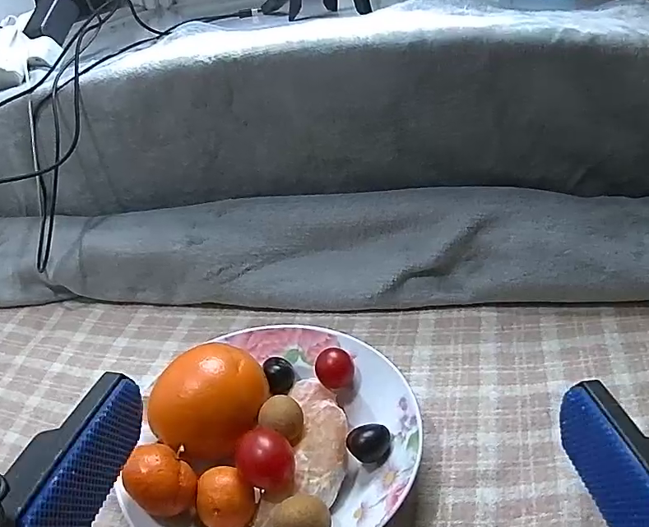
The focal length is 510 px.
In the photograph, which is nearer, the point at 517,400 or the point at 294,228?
the point at 517,400

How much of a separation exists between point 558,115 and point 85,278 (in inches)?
16.68

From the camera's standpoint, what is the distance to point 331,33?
0.345 m

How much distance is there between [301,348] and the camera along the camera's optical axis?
334 millimetres

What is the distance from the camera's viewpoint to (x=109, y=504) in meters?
0.275

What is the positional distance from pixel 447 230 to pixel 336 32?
0.169m

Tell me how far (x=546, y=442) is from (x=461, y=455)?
5.2 cm

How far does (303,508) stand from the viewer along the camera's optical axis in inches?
8.45

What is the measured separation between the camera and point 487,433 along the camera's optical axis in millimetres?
284

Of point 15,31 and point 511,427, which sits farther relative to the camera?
point 15,31

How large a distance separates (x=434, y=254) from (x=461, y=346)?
71mm

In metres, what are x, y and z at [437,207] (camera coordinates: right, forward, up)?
(0.084, 0.371, 0.042)

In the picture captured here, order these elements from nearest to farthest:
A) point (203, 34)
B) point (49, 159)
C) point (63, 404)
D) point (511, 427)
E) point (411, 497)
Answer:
point (411, 497)
point (511, 427)
point (63, 404)
point (203, 34)
point (49, 159)

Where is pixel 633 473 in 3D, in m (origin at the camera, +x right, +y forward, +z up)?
(0.055, 0.074, -0.039)

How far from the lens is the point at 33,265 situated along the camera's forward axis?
44.5cm

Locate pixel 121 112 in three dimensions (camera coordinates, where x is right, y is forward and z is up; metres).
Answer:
(-0.174, 0.393, 0.126)

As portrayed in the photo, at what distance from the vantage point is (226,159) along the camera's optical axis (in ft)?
1.331

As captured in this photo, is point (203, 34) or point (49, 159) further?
point (49, 159)

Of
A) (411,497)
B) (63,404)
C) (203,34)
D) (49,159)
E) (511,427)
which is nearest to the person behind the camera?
(411,497)

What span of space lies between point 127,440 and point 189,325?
0.312 metres

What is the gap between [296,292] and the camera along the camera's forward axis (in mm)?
397

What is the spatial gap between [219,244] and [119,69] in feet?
0.563

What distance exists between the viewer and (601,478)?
0.086 meters
